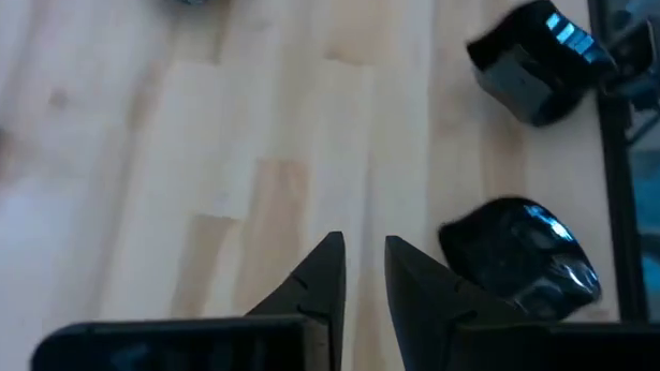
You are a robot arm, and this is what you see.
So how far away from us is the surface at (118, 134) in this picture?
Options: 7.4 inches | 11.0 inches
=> 11.0 inches
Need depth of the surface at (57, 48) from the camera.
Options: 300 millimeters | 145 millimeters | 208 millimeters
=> 300 millimeters
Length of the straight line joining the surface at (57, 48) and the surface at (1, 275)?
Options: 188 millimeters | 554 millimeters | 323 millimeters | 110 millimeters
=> 188 millimeters
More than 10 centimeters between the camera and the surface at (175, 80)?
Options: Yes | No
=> Yes
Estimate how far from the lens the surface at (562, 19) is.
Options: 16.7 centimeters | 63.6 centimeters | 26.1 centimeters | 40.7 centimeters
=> 26.1 centimeters
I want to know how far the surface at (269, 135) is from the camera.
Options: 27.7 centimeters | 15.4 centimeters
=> 27.7 centimeters
